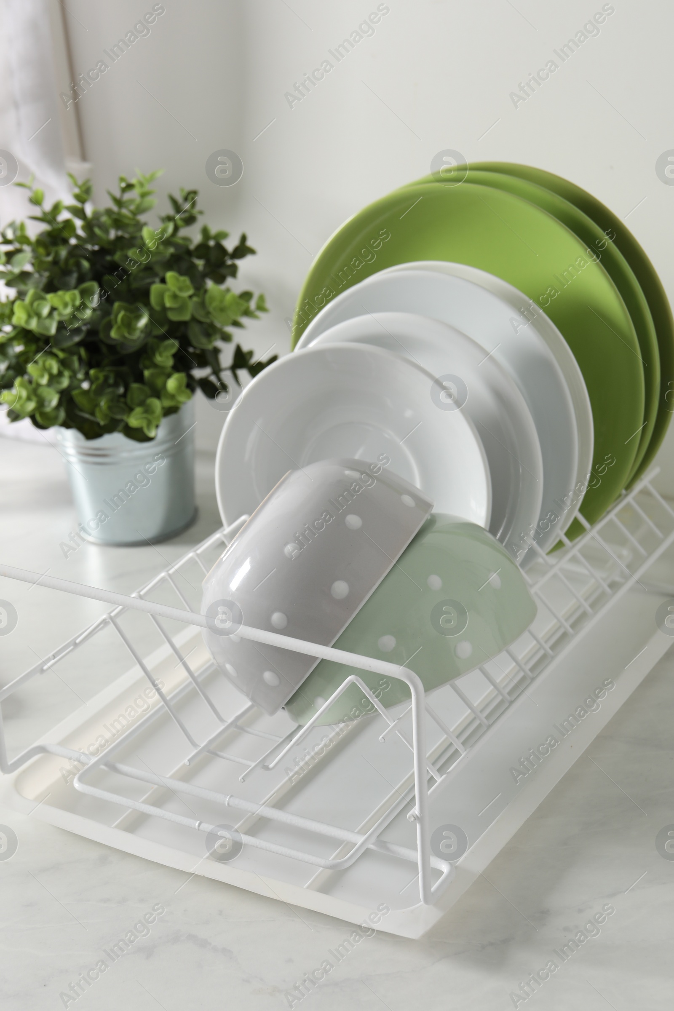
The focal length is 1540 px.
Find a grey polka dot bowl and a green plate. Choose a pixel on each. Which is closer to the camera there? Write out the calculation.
Grey polka dot bowl: pixel (306, 569), depth ≈ 83.7 cm
Green plate: pixel (526, 270), depth ≈ 102.6 cm
Compare the depths: 83.7 < 102.6
Answer: grey polka dot bowl
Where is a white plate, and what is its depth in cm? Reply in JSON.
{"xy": [511, 352], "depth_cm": 100.4}
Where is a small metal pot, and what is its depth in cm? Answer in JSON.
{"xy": [132, 482], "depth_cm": 123.3}
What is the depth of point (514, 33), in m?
1.15
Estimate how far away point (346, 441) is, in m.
1.02
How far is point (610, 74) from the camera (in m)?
1.12
